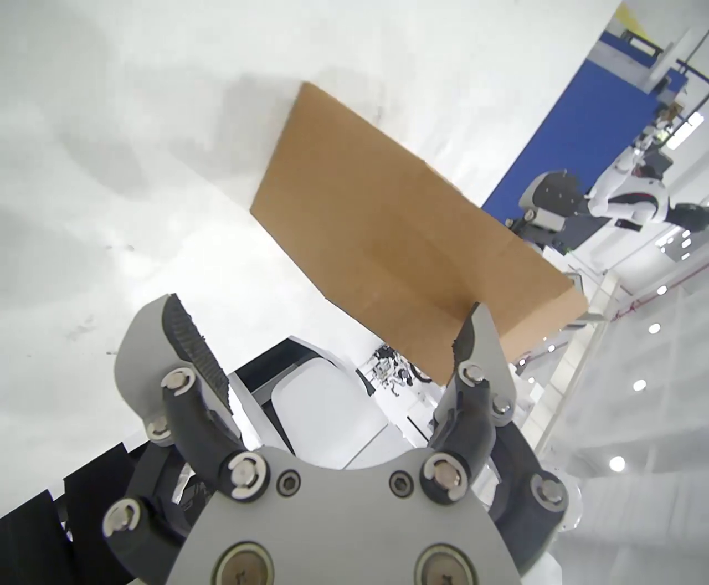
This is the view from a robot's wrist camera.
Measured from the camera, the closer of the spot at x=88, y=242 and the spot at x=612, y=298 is the spot at x=88, y=242.
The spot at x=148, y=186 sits 120 mm from the camera.
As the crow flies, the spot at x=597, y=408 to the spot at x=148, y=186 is 8164 mm.
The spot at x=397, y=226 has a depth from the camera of 127 mm.
